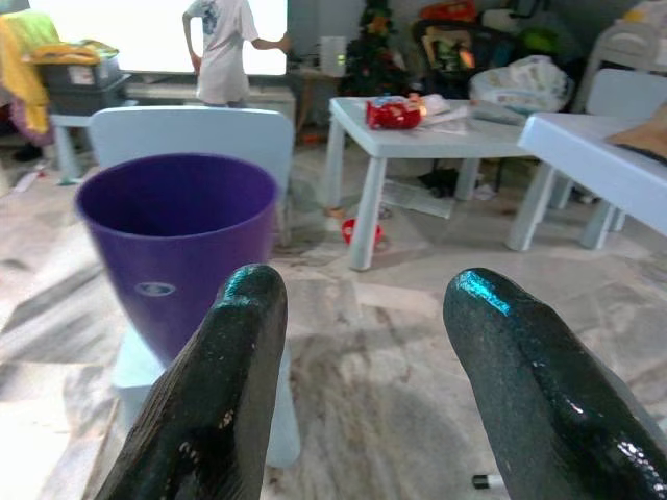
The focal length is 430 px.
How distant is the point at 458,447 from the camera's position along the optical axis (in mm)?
954

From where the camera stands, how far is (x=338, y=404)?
1018mm

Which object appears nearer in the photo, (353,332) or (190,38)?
(353,332)

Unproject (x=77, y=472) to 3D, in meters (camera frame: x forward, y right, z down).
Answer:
(0.843, -0.517, 0.444)

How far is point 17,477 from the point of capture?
0.830 metres

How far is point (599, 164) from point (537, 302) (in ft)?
1.543

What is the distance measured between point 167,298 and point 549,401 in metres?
0.577

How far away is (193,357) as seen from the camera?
64 mm

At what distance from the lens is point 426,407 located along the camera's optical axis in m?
1.031

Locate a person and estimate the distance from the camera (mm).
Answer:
(221, 47), 1598 mm

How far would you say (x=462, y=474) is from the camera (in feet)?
2.963

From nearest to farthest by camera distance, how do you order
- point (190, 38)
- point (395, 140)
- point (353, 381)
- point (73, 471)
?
point (73, 471)
point (353, 381)
point (395, 140)
point (190, 38)

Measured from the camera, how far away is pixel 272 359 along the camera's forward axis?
0.082m

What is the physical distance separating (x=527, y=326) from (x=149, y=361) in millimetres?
765

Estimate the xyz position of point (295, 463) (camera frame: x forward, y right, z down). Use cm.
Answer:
(89.4, -8.7, 45.2)

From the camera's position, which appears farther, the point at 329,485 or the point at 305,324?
the point at 305,324

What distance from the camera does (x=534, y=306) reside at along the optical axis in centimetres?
7.8

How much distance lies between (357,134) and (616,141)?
3.129 feet
